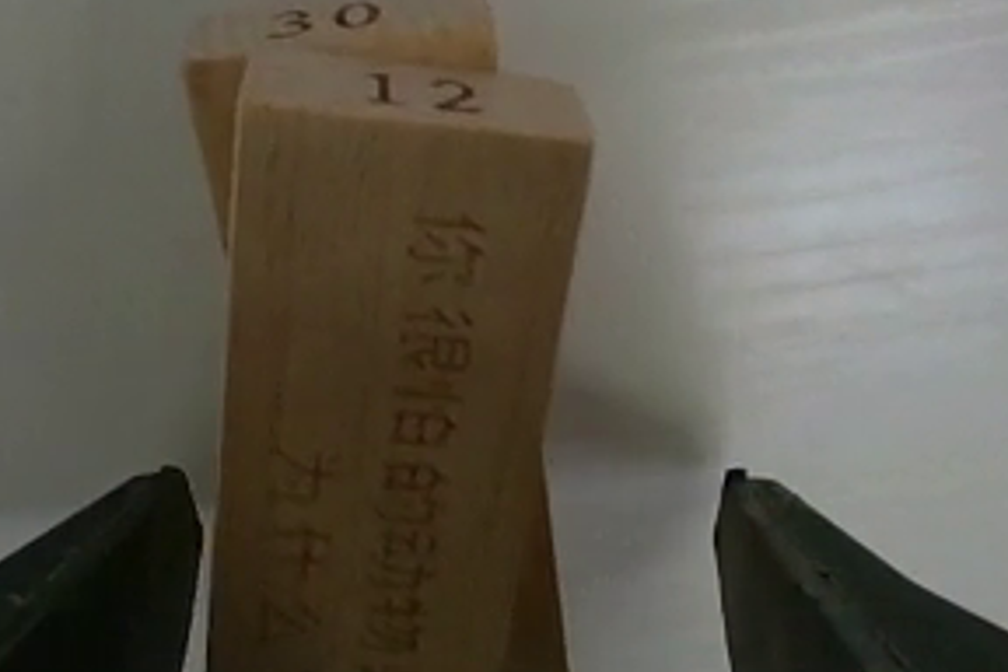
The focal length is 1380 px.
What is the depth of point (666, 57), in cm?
13.6
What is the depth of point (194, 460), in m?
0.152
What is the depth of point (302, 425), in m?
0.108
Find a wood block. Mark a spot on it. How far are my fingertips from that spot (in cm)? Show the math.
Where the fingertips would meet: at (448, 505), depth: about 14.9 cm
Wood block: at (407, 201), depth: about 10.0 cm
Forward = object depth - fingertip depth = 10.0 - 14.9 = -4.9 cm
Right of the fingertips: about -0.1 cm
Down from the fingertips: about -2.8 cm
Straight-line distance = sqrt(forward^2 + right^2 + down^2) = sqrt((-4.9)^2 + (-0.1)^2 + (-2.8)^2) = 5.6 cm
